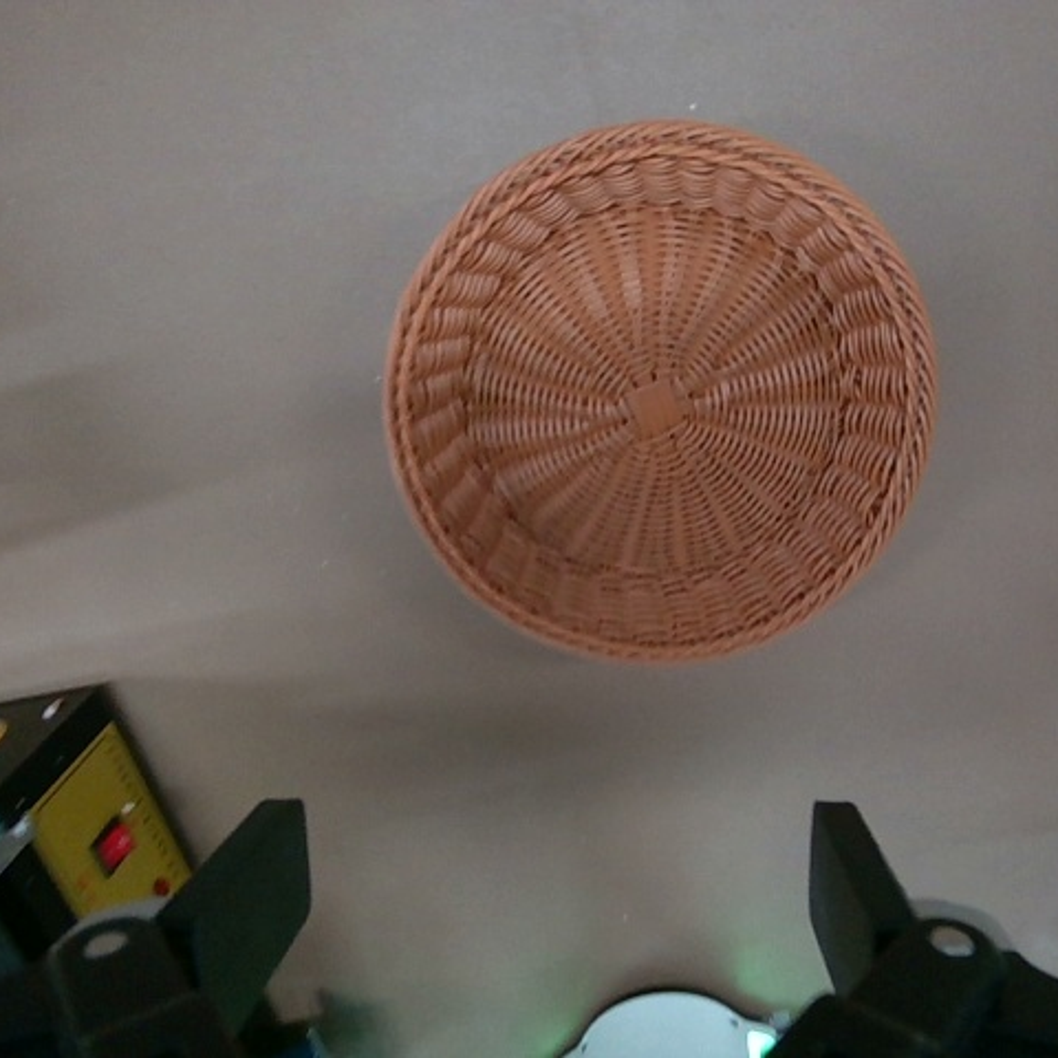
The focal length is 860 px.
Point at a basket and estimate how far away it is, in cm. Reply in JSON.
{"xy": [660, 384], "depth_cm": 49.1}
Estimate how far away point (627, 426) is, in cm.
50.0
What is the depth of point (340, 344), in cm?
48.8
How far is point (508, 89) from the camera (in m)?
0.44
